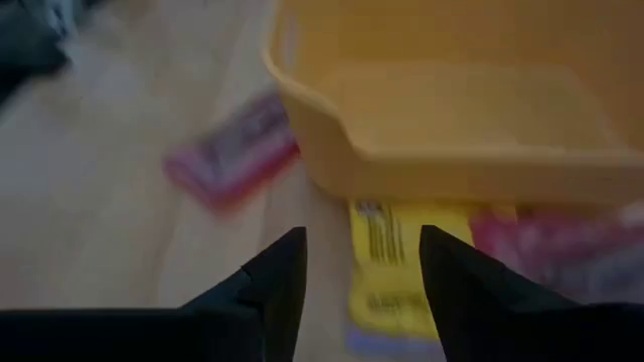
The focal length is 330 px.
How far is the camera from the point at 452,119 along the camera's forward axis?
0.21 m

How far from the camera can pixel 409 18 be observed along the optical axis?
21.6cm

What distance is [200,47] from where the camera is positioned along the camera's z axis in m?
0.27

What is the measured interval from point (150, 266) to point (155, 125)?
10.3 centimetres

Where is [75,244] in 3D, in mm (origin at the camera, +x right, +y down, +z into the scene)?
(-127, 31, 165)

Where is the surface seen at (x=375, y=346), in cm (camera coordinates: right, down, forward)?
(2.1, 6.7, 13.3)

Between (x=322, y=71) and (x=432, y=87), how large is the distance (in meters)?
0.08

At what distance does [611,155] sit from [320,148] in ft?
0.36

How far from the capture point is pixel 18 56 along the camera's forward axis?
10.11 inches

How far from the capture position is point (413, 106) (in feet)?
0.70

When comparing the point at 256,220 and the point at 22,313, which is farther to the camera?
the point at 256,220

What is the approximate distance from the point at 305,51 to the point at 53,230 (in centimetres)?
16.9

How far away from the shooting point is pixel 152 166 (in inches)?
7.68

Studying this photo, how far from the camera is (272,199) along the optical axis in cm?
17.8

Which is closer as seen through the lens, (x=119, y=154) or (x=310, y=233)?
(x=310, y=233)

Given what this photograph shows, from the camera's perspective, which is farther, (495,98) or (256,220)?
(495,98)

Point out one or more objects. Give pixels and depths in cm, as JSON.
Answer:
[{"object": "yellow packet", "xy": [395, 272], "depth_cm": 14.5}]

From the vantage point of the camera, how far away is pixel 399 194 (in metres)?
0.15
